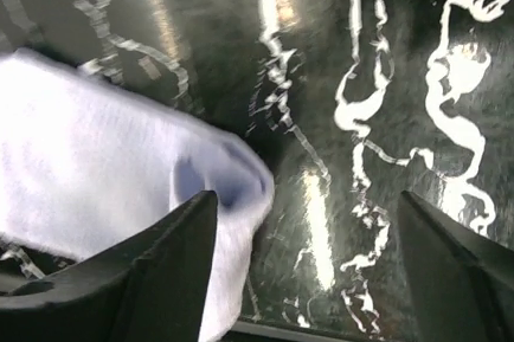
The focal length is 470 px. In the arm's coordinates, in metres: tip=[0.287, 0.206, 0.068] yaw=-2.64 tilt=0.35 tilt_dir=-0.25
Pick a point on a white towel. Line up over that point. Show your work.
White towel: pixel (94, 167)
Going straight down, the gripper lands at: (347, 98)
Error right in the picture ≈ -0.135 m
Error up in the picture ≈ -0.056 m
Picture right, in the arm's axes = (cos(yaw), sin(yaw)) = (cos(-2.64), sin(-2.64)) = (-0.877, -0.481)
Picture up, in the arm's axes = (-sin(yaw), cos(yaw)) = (0.481, -0.877)
Move = error right * picture right + error up * picture up = -0.135 * (-0.877, -0.481) + (-0.056) * (0.481, -0.877) = (0.091, 0.114) m
Target = tip + move = (0.287, 0.206) + (0.091, 0.114) = (0.378, 0.320) m
Distance to move = sqrt(0.091^2 + 0.114^2) = 0.146 m
Already lined up (within 0.02 m)? 0.146 >= 0.02, so no
